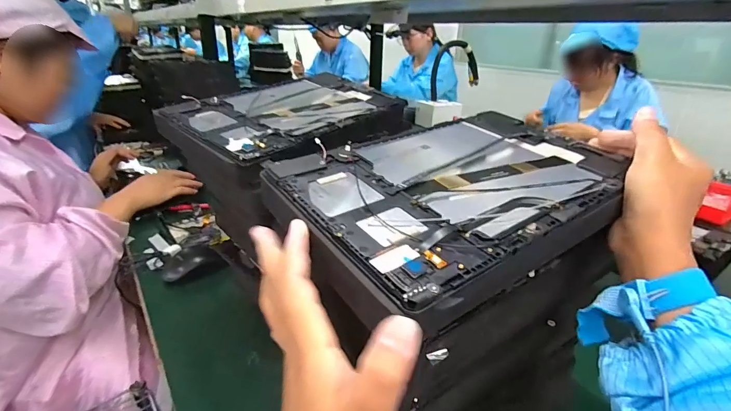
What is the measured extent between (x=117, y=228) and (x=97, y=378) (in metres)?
0.27

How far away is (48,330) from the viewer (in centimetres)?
59.4

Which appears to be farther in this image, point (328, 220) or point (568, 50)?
point (568, 50)

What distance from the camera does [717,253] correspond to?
672 mm

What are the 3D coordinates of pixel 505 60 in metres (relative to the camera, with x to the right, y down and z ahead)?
(0.963, -0.996, 2.573)

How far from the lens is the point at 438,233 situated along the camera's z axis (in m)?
0.20

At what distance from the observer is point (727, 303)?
0.664 feet

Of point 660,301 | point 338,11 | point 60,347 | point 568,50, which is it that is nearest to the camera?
point 660,301

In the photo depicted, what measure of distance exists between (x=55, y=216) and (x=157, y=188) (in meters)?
0.17

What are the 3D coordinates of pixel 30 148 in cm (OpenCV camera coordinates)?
(-60.7, -10.3, 68.0)

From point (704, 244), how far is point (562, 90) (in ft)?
3.05

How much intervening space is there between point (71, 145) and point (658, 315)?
144.1 cm

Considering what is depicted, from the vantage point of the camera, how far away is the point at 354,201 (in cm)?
22.4

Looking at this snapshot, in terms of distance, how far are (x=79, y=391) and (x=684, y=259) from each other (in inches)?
35.23

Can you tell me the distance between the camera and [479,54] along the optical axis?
2.65 m

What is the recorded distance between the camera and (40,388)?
0.66 m

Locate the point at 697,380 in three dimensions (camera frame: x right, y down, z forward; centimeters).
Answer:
(16.2, 8.5, 18.3)

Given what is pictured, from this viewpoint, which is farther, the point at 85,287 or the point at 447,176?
the point at 85,287

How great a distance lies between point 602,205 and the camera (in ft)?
0.78

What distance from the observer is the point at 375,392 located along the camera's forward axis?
14.5 cm

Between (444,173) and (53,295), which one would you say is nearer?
(444,173)

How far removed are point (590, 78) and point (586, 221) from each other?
131.9cm

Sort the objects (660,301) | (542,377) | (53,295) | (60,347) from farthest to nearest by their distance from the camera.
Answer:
1. (60,347)
2. (53,295)
3. (542,377)
4. (660,301)
